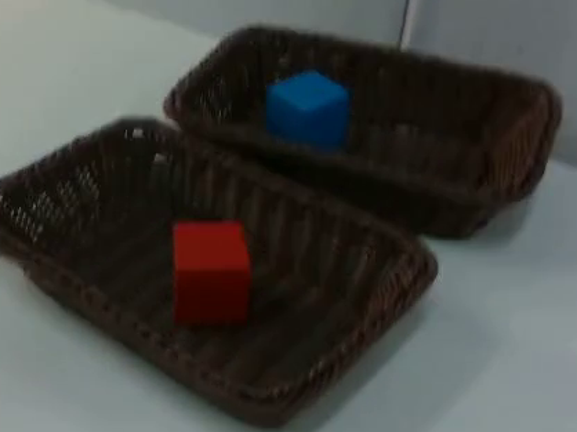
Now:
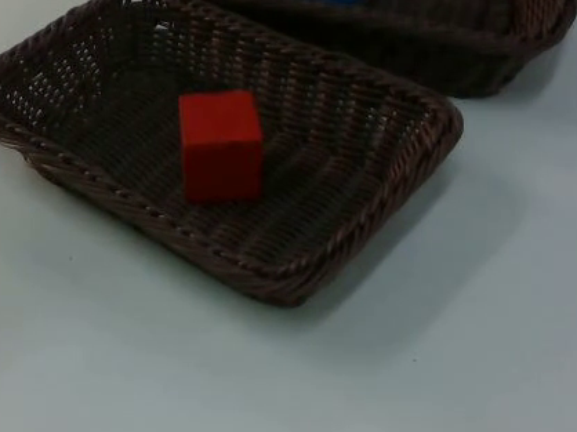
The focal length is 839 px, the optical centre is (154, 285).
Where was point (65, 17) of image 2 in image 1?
[70, 145]
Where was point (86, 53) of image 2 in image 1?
[88, 176]
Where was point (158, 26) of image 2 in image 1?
[156, 158]
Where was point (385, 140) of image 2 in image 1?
[366, 275]
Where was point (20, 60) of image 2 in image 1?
[26, 181]
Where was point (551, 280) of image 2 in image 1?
[521, 419]
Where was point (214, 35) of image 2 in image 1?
[208, 170]
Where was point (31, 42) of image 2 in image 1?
[37, 166]
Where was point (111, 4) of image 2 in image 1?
[113, 136]
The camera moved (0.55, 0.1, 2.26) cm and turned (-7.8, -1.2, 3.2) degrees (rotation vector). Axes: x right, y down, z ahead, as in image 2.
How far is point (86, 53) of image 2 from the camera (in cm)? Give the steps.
In image 1: (88, 176)
Lens distortion: small
With the camera's turn undone = (88, 176) rotated by (7.8, 1.2, -3.2) degrees = (95, 61)
Parallax in x = 95 - 86 = 9 px, too small to triangulate
Depth ≈ 62.6 cm
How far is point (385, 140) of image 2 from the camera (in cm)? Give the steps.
In image 1: (366, 275)
Lens distortion: small
With the camera's turn undone = (366, 275) rotated by (7.8, 1.2, -3.2) degrees = (383, 147)
Parallax in y = 147 - 140 = 7 px, too small to triangulate
Depth ≈ 54.6 cm
